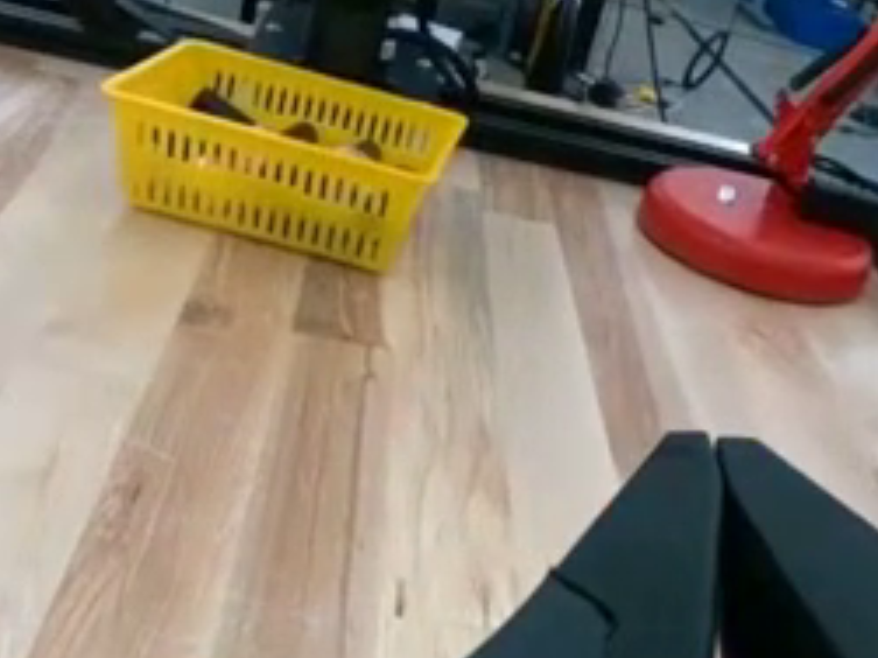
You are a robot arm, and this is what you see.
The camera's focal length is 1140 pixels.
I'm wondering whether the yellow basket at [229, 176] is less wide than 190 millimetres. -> Yes.
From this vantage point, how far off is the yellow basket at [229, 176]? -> 52.0 centimetres from the camera.
